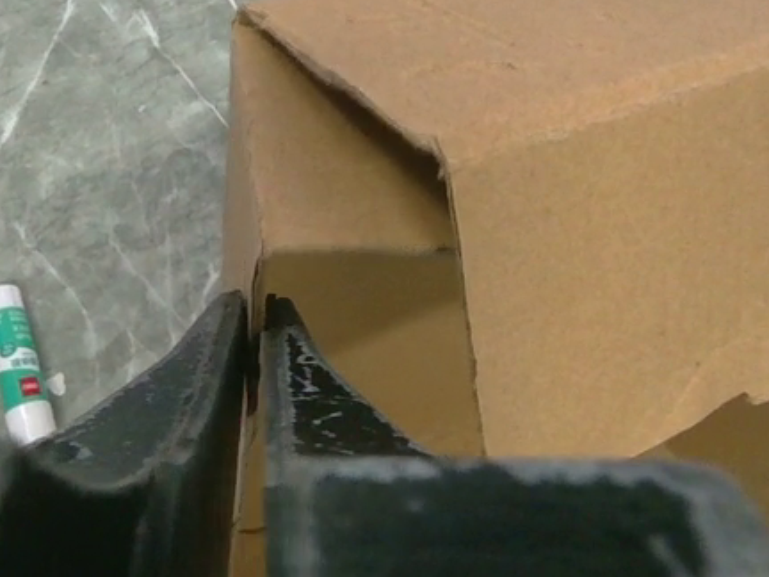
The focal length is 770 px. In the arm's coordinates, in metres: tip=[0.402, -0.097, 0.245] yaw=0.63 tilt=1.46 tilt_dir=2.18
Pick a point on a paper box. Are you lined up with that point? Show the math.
Paper box: pixel (631, 170)
Going straight down, the gripper lands at: (199, 535)
Offset right in the image ≈ 0.064 m
Offset up in the image ≈ 0.016 m
Image right, in the arm's axes = (cos(yaw), sin(yaw)) = (cos(0.63), sin(0.63)) = (0.808, 0.589)
Image up, in the arm's axes = (-sin(yaw), cos(yaw)) = (-0.589, 0.808)
Move = offset right * image right + offset up * image up = 0.064 * (0.808, 0.589) + 0.016 * (-0.589, 0.808) = (0.042, 0.051) m
Goal = tip + move = (0.402, -0.097) + (0.042, 0.051) = (0.444, -0.046) m
Length of the move = sqrt(0.042^2 + 0.051^2) = 0.066 m
Lined up (within 0.02 m)? 0.066 >= 0.02, so no
